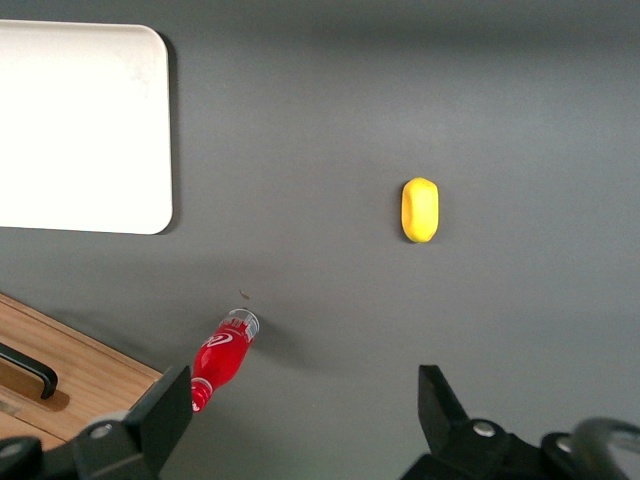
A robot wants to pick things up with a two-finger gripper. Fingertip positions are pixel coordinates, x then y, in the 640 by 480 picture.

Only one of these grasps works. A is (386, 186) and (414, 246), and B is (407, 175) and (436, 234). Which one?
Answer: B

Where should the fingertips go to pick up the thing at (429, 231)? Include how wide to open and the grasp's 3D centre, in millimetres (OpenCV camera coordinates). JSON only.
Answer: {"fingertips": [[394, 210], [441, 208]], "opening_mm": 61, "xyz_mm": [121, -40, 503]}

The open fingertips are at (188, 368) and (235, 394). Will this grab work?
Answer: Yes

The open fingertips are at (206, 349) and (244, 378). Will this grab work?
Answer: No

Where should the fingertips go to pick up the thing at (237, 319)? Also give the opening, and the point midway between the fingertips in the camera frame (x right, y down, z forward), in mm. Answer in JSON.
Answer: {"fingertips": [[195, 364], [233, 392]], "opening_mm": 52, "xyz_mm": [-118, 148, 412]}

